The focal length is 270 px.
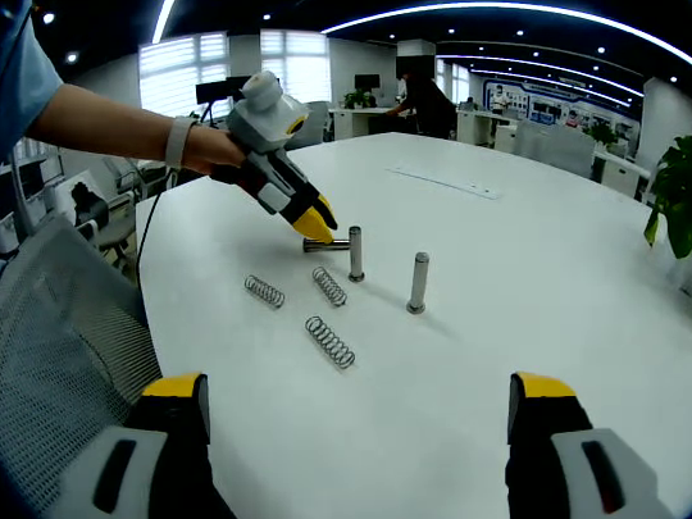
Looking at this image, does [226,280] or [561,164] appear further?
[561,164]

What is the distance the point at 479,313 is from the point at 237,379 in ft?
0.730

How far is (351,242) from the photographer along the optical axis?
26.4cm

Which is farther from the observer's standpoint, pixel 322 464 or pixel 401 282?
pixel 401 282

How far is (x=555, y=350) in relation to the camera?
0.179 metres

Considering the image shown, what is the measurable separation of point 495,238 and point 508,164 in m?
0.559

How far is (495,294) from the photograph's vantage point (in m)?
0.251

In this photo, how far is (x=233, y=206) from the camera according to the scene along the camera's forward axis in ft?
1.621

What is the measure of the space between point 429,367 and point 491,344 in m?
0.061

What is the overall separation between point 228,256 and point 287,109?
0.205m

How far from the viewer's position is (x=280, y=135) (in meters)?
0.256

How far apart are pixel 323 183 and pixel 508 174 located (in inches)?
19.66

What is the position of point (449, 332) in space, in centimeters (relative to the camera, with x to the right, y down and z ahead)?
(8.9, 6.4, 21.8)

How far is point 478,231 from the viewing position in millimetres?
364

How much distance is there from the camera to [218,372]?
193mm

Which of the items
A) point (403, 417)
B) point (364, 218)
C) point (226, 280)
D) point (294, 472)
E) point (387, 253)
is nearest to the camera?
point (294, 472)

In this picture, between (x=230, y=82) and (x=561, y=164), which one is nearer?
(x=561, y=164)

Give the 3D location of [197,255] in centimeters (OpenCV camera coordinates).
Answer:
(-21.4, -0.4, 35.0)

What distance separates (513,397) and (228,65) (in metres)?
5.045

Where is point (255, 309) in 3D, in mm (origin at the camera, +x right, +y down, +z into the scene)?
(-90, 50, 257)

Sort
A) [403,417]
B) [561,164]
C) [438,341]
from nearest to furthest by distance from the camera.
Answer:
1. [403,417]
2. [438,341]
3. [561,164]

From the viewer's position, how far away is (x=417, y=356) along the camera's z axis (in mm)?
200

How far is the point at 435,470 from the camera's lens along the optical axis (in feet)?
0.401
